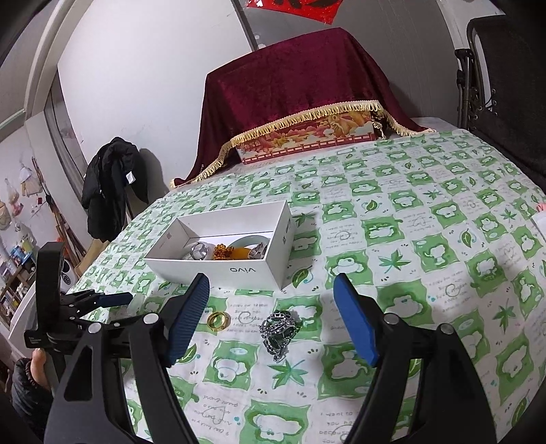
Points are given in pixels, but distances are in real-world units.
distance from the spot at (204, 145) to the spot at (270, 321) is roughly 58.1 centimetres
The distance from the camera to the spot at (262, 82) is 45.0 centimetres.
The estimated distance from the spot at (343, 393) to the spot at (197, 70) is 101.4 centimetres.
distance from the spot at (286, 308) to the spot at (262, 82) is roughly 51.7 centimetres
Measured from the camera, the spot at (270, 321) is 16.8 centimetres away.
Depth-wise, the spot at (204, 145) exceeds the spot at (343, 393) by 50.1 centimetres.
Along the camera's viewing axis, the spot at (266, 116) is 50.6 centimetres out.
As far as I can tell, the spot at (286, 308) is 17.7 centimetres from the camera.
